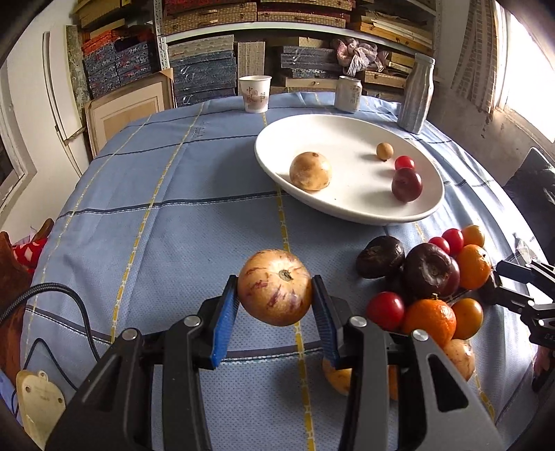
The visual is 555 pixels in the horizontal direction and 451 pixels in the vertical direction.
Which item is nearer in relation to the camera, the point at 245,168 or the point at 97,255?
the point at 97,255

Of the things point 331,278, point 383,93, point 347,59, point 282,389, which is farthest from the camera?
point 383,93

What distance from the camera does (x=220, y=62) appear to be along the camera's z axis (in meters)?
0.94

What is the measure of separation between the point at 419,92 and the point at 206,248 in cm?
54.1

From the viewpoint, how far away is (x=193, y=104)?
1.11m

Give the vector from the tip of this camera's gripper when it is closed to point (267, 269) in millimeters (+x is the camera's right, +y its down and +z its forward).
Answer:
(-3, -14, -23)

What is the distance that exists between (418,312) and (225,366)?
0.454 feet

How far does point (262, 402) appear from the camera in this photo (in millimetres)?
107

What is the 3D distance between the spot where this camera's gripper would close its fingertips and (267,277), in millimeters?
29

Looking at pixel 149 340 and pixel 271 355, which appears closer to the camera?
pixel 149 340

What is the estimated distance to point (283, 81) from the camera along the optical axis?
109.4cm

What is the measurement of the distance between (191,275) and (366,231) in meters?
0.17

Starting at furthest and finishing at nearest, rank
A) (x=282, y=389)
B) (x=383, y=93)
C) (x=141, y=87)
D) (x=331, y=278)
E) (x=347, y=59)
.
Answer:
(x=383, y=93) → (x=347, y=59) → (x=141, y=87) → (x=331, y=278) → (x=282, y=389)

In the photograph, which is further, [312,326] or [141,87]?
[141,87]

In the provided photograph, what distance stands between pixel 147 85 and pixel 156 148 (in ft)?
3.25

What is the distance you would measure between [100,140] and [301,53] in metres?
1.36

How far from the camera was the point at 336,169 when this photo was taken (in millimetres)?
262

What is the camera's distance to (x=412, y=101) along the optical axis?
0.36 meters

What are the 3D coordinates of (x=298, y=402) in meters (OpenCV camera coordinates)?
(0.016, 0.116, 0.107)

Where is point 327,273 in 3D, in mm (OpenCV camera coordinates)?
(45, 38, 174)

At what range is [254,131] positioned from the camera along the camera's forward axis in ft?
1.18

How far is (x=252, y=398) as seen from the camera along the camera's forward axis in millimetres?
109

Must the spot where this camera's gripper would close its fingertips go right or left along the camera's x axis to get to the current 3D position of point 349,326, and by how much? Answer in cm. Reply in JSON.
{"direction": "right", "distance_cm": 3.0}

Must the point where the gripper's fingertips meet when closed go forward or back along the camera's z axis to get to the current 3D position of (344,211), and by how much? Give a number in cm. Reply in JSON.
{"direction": "forward", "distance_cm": 4.1}

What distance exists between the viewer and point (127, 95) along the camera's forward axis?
844 millimetres

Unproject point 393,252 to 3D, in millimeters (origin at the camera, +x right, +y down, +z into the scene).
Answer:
(92, 18, 145)

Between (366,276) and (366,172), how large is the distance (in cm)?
16.1
